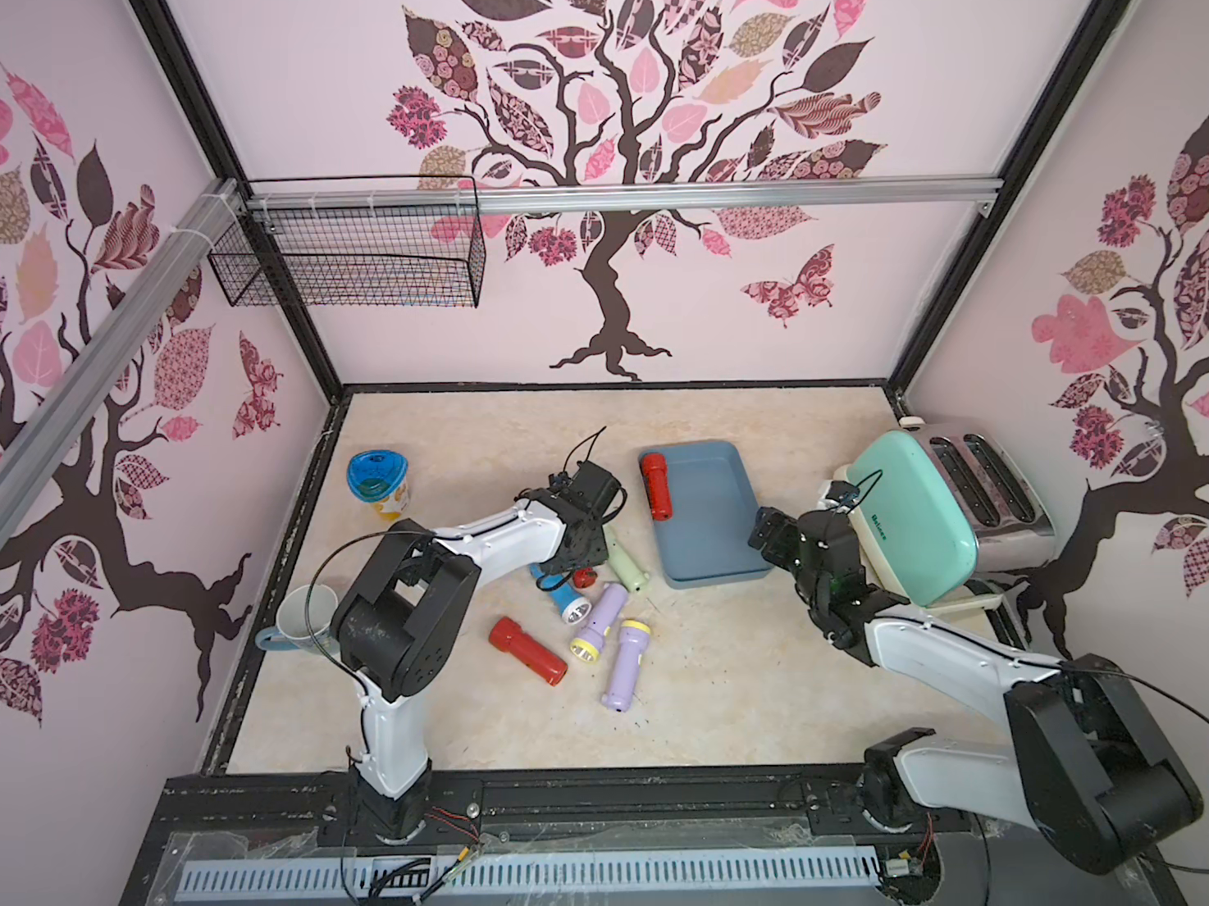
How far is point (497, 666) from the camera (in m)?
0.871
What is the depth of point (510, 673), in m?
0.865
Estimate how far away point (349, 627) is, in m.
0.511
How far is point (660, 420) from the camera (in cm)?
118.2
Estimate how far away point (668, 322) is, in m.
1.190
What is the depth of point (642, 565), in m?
0.971
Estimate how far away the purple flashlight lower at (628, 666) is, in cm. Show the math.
Opposite edges: (614, 710), (641, 621)
Physical size: about 12.6 cm
Size in pixels = sqrt((641 - 614)^2 + (710 - 621)^2) = 93 px
Focal length: about 590 px
Depth = focal length * physical size / size in pixels = 590 * 12.6 / 93 = 79.9 cm
